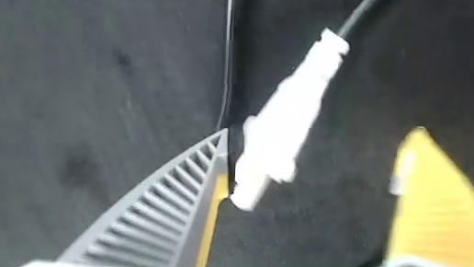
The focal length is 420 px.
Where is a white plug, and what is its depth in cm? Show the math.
Pixel: (276, 133)
Edges: (244, 209), (315, 43)
Size in the image = √((315 - 244)² + (209 - 43)²) = 181 px
True size ≈ 5.1 cm
Distance = focal length × true size / size in the image = 420 × 5.1 / 181 = 11.8 cm
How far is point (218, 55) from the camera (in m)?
0.123
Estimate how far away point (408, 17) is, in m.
0.116
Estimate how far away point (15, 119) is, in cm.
13.3
